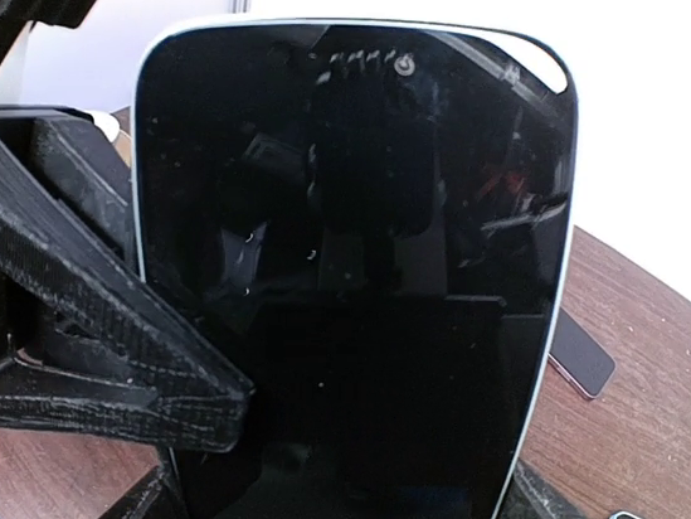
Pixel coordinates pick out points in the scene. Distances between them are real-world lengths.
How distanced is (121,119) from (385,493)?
64.0 centimetres

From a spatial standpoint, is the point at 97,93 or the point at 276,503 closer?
the point at 276,503

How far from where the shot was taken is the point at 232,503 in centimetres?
7.4

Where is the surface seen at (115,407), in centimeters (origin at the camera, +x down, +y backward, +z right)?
(2.5, -6.2, -3.9)

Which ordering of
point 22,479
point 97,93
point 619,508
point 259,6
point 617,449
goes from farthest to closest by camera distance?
point 259,6, point 97,93, point 617,449, point 619,508, point 22,479

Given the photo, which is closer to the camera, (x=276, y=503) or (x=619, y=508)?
(x=276, y=503)

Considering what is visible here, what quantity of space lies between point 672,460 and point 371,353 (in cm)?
46.6

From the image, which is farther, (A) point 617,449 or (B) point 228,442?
(A) point 617,449

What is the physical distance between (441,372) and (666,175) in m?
0.638

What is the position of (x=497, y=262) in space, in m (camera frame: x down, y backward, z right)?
(0.000, -0.062, 0.023)

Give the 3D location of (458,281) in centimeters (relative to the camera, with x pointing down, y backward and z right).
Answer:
(0.3, -6.3, 1.7)

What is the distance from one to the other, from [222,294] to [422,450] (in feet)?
0.145

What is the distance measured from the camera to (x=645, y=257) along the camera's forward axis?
1.856ft

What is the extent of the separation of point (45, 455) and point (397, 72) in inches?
13.00

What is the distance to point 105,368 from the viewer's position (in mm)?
69

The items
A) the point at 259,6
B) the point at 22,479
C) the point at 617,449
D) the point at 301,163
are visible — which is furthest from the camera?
the point at 259,6

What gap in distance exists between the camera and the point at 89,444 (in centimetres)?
24.9

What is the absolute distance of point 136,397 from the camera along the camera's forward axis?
6.5cm

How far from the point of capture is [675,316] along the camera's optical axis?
48.4 cm

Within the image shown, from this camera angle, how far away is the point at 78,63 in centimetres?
50.8

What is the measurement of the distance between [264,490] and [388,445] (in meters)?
0.026

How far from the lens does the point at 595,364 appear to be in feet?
1.265

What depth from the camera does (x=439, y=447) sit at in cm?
7.0
